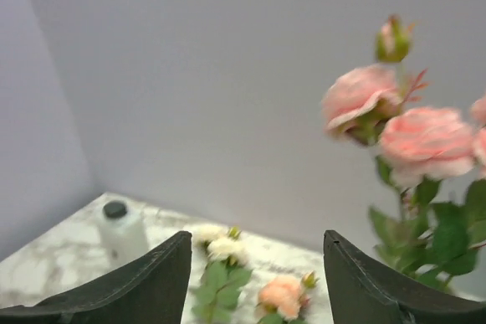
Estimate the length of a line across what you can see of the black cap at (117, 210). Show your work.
Actual size ≈ 3.5 cm
Edge pixels: (103, 210), (126, 210)
Apparent size = 126 - 103 = 23 px
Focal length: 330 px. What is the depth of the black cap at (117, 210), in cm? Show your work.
Distance = focal length × actual size / apparent size = 330 × 3.5 / 23 = 50.2 cm
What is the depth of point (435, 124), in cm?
24.5
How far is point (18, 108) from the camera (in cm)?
67.2
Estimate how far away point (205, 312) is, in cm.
54.7
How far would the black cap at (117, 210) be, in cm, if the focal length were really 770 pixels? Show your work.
Distance = focal length × actual size / apparent size = 770 × 3.5 / 23 = 117.2 cm
